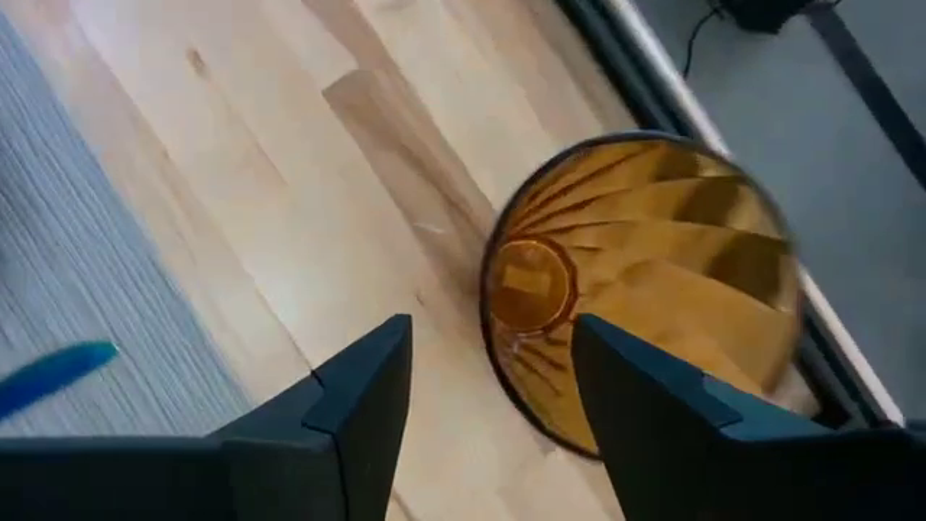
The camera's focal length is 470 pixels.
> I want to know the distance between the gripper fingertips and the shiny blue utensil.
approx. 0.286 m
